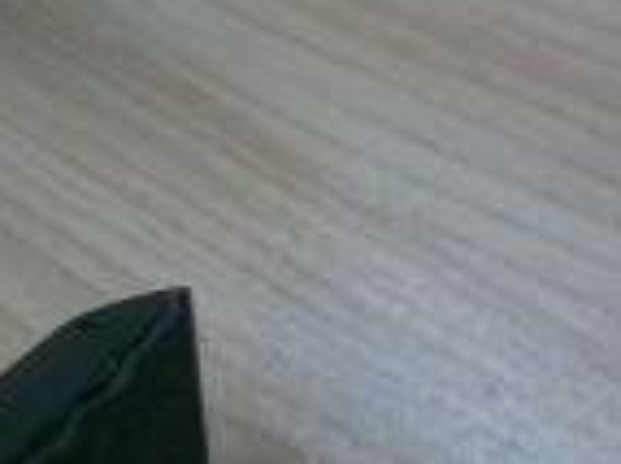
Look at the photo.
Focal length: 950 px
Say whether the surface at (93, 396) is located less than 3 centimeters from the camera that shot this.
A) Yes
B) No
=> B
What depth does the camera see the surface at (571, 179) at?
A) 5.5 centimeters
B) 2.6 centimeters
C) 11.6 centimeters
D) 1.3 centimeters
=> C
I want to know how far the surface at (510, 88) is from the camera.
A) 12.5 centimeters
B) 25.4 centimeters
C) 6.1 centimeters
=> A
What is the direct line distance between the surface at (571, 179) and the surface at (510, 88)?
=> 1.7 centimeters
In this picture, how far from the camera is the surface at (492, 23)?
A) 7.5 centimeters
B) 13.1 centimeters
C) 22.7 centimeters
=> B
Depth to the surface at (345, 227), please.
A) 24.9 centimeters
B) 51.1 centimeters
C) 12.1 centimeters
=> C
